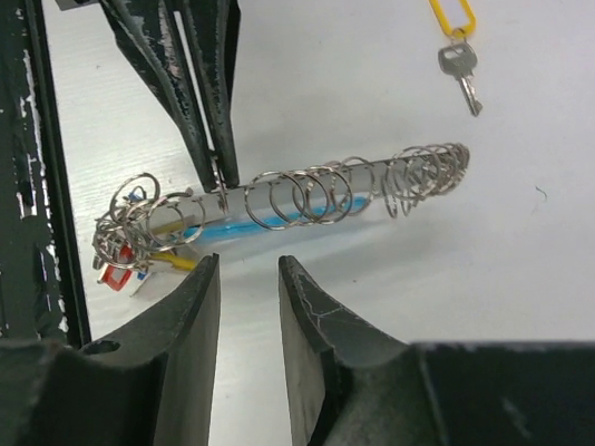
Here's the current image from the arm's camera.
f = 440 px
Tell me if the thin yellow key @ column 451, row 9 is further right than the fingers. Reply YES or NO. YES
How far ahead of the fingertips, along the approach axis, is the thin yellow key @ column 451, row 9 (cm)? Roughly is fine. 22 cm
